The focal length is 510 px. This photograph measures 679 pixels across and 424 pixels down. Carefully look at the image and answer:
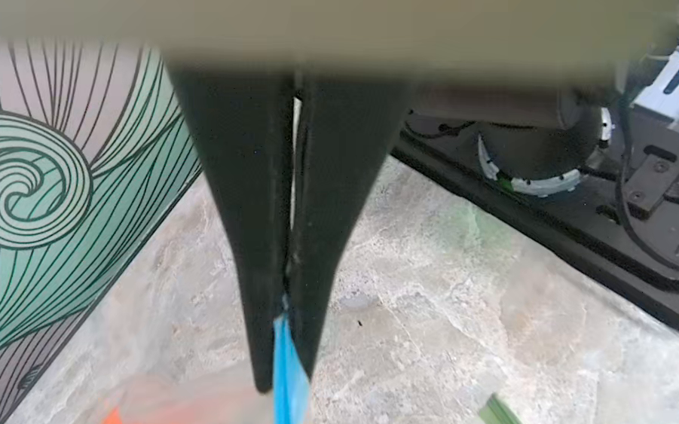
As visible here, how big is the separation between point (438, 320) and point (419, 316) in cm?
1.2

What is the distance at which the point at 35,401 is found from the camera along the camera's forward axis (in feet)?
1.448

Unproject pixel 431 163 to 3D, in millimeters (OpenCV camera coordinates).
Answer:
(61, -32, 360)

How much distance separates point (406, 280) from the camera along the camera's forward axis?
334mm

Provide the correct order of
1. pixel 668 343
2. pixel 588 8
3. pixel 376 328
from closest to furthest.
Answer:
pixel 588 8
pixel 668 343
pixel 376 328

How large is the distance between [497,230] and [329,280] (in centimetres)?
23.6

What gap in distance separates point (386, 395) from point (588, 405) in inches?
4.13

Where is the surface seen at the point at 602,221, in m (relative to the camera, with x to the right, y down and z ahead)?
(0.140, 0.004, 0.293)

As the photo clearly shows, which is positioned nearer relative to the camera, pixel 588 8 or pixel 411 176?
pixel 588 8

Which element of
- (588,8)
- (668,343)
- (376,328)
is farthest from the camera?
(376,328)

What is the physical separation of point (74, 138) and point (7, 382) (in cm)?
25.7

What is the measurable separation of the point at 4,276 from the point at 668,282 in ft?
1.681

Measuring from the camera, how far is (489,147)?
0.328m

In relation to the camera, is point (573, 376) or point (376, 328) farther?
point (376, 328)

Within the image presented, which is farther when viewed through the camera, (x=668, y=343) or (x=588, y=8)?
(x=668, y=343)

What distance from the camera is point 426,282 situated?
328 mm

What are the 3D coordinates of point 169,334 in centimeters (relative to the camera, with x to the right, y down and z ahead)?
(-14.1, 9.4, 40.3)

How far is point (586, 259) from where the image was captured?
29.3 centimetres

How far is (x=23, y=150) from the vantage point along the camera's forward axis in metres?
0.417

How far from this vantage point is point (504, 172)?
0.325 metres

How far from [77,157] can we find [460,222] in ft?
1.138

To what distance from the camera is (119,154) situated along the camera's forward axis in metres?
0.480

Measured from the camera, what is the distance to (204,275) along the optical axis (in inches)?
16.24
